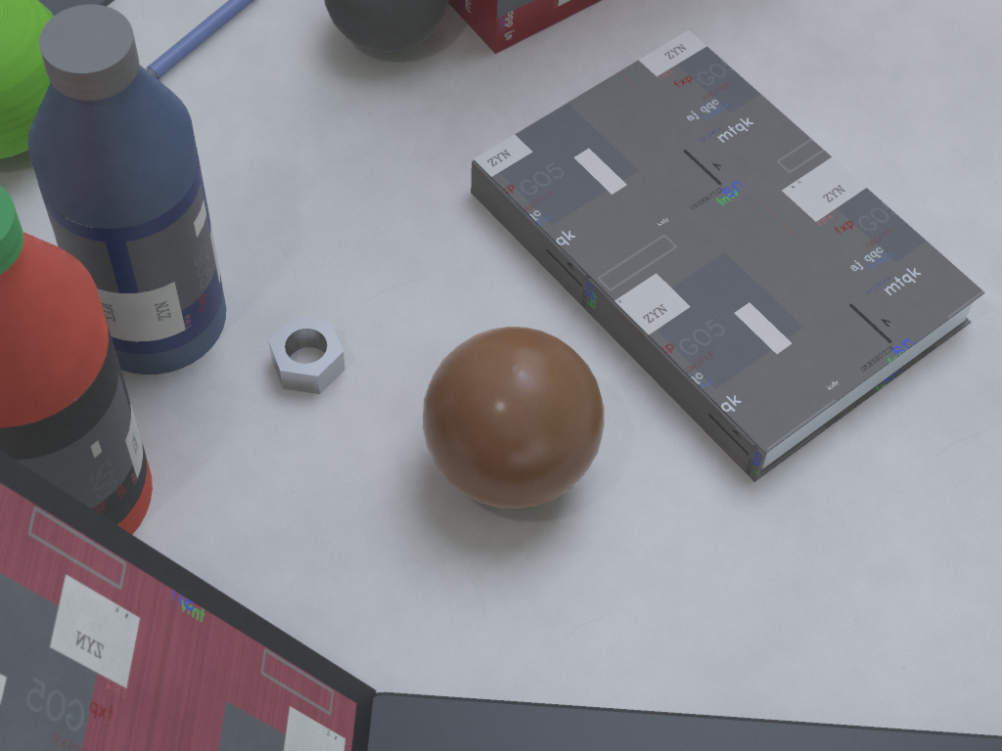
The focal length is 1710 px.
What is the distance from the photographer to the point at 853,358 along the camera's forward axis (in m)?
0.661

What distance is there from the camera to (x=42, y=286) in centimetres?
52.3

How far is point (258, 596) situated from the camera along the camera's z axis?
62.4cm

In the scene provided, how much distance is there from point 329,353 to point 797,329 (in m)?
0.182

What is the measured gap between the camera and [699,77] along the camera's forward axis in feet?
2.411

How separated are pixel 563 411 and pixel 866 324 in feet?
0.470

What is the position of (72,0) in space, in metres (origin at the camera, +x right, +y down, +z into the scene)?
(-0.193, -0.169, 0.772)

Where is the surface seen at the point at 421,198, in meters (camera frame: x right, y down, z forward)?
(-0.034, -0.075, 0.723)

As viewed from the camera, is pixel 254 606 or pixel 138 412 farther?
pixel 138 412

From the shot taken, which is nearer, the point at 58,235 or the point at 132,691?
the point at 132,691

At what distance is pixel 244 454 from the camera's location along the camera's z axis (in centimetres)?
65.5

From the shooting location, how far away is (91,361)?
54.5 cm

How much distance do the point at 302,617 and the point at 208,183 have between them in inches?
8.06

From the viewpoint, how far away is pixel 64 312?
53.0 centimetres

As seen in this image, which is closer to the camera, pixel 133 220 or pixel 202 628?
pixel 202 628

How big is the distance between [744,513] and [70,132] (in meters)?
0.281

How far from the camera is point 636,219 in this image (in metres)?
0.693
